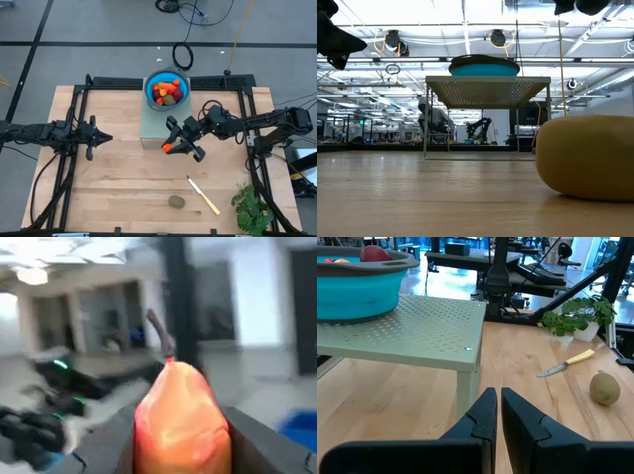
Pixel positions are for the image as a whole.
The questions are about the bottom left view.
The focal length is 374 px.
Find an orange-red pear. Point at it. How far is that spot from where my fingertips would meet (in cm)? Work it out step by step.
Where the fingertips would meet: at (174, 421), depth ≈ 10.9 cm
Orange-red pear: at (180, 436), depth ≈ 8.6 cm
Forward = object depth - fingertip depth = 8.6 - 10.9 = -2.3 cm
Right of the fingertips ≈ -0.1 cm
Down from the fingertips ≈ 0.0 cm
Distance = √(forward² + right² + down²) = √((-2.3)² + (-0.1)² + 0.0²) = 2.3 cm
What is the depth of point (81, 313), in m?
5.643
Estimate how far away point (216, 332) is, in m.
5.531
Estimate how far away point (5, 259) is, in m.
5.294
